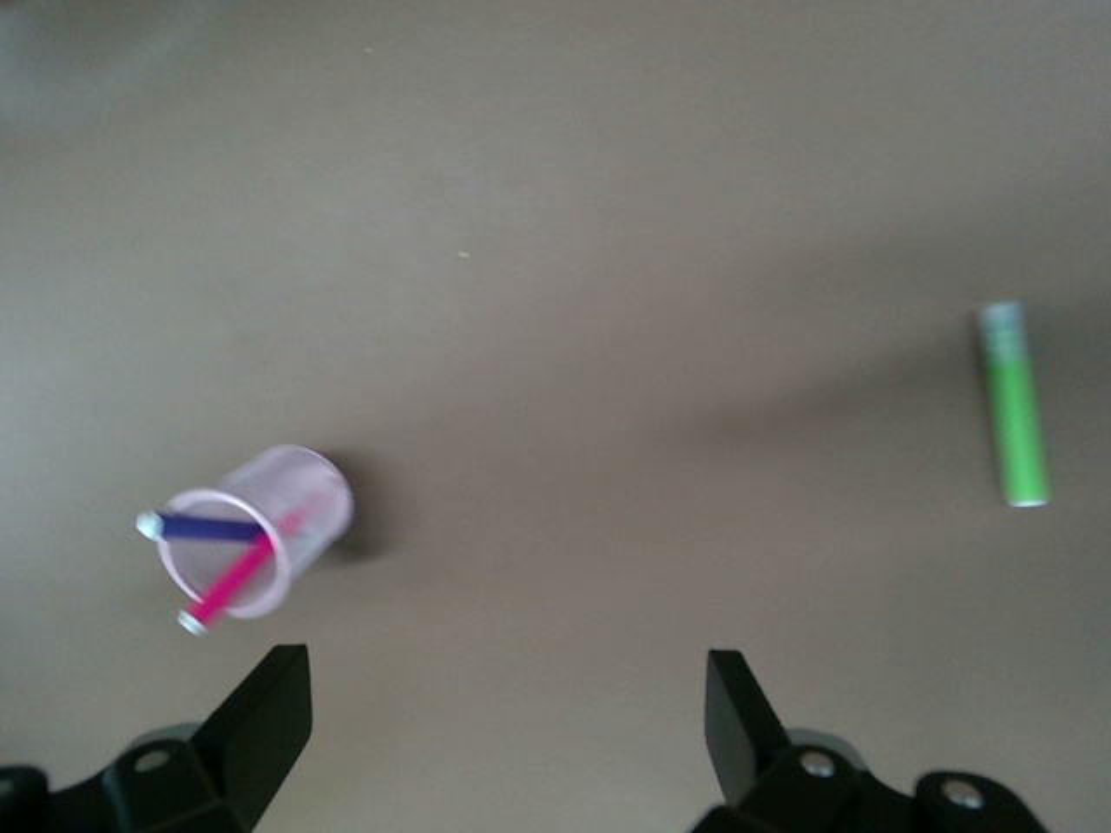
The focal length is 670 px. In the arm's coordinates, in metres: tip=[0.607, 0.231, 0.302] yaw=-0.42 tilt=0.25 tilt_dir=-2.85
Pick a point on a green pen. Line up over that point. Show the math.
Green pen: pixel (1014, 429)
Going straight down, the gripper lands at: (625, 383)
Error right in the picture ~ 0.242 m
Error up in the picture ~ -0.021 m
Picture right, in the arm's axes = (cos(yaw), sin(yaw)) = (cos(-0.42), sin(-0.42)) = (0.913, -0.408)
Picture up, in the arm's axes = (-sin(yaw), cos(yaw)) = (0.408, 0.913)
Move = error right * picture right + error up * picture up = 0.242 * (0.913, -0.408) + (-0.021) * (0.408, 0.913) = (0.212, -0.118) m
Goal = tip + move = (0.607, 0.231) + (0.212, -0.118) = (0.819, 0.113) m
Distance to move = sqrt(0.212**2 + (-0.118)**2) = 0.243 m
Lined up before the move (within 0.02 m)? 0.243 >= 0.02, so no
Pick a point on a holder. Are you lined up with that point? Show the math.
Holder: pixel (289, 514)
Going straight down, the gripper lands at: (625, 383)
Error right in the picture ~ -0.215 m
Error up in the picture ~ -0.077 m
Picture right, in the arm's axes = (cos(yaw), sin(yaw)) = (cos(-0.42), sin(-0.42)) = (0.913, -0.408)
Picture up, in the arm's axes = (-sin(yaw), cos(yaw)) = (0.408, 0.913)
Move = error right * picture right + error up * picture up = -0.215 * (0.913, -0.408) + (-0.077) * (0.408, 0.913) = (-0.228, 0.017) m
Goal = tip + move = (0.607, 0.231) + (-0.228, 0.017) = (0.379, 0.248) m
Distance to move = sqrt((-0.228)**2 + 0.017**2) = 0.229 m
Lined up (within 0.02 m)? 0.229 >= 0.02, so no
